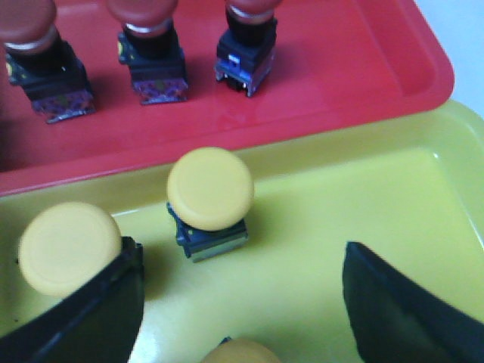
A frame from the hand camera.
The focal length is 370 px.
[request] If the end effector should aim straight at the round red button cap at pixel [140, 13], what in-plane move is needed?
[reply] left: 2.2 in and up: 3.2 in
[request] From fingertips to the red tray at pixel [358, 62], what's the distance?
[reply] roughly 9.4 in
[request] In the direction the gripper is pointing, how far off is the round red button cap at pixel [140, 13]?
[reply] roughly 4.6 in
